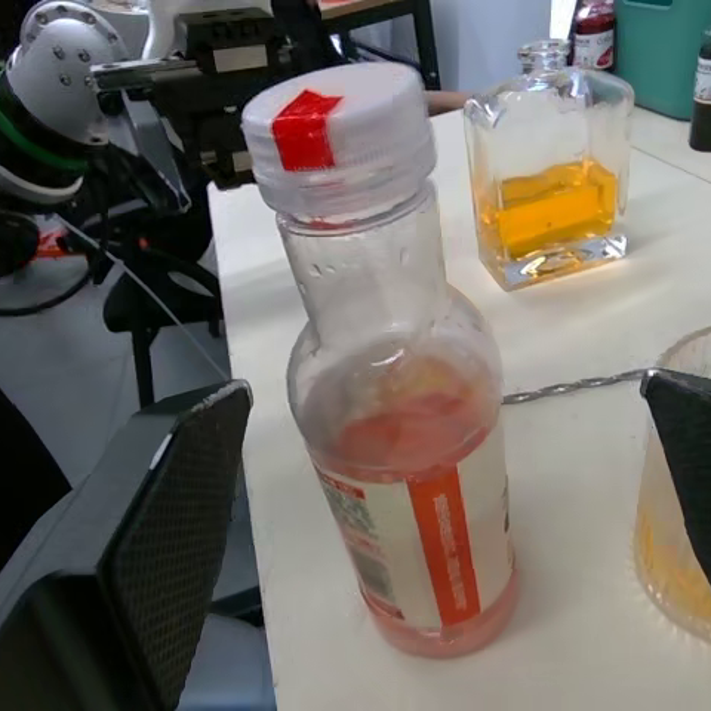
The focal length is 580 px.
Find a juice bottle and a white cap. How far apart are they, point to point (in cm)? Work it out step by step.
Juice bottle: at (394, 371), depth ~ 14.8 cm
White cap: at (338, 137), depth ~ 10.9 cm
Difference in the image plane ~ 4.7 cm
Depth difference = 14.8 - 10.9 = 3.9 cm
Straight-line distance = sqrt(difference in the image plane**2 + depth difference**2) = sqrt(4.7**2 + 3.9**2) = 6.1 cm
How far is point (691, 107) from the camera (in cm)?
53.3
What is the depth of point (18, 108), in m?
0.290
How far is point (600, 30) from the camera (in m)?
0.569
